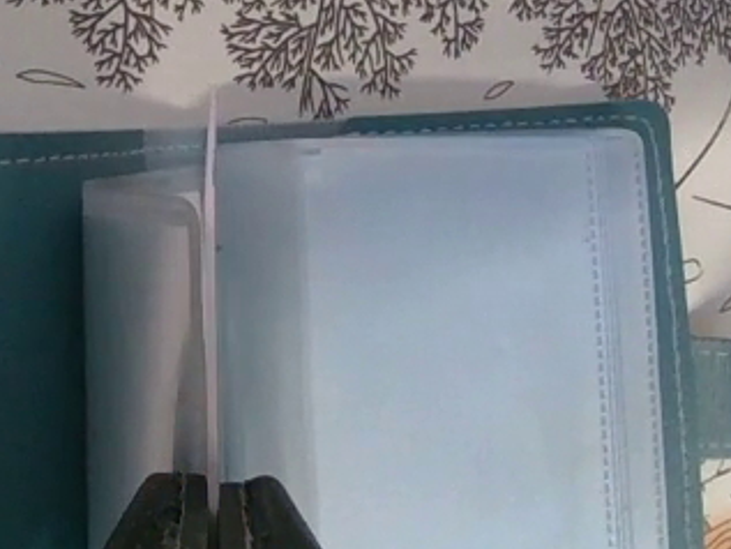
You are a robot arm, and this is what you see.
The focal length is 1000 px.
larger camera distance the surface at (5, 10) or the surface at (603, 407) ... the surface at (603, 407)
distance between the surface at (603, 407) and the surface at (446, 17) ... 67 millimetres
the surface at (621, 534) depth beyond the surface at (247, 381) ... 23 millimetres
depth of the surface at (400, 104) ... 165 millimetres
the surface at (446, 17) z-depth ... 167 millimetres
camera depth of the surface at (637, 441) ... 171 millimetres
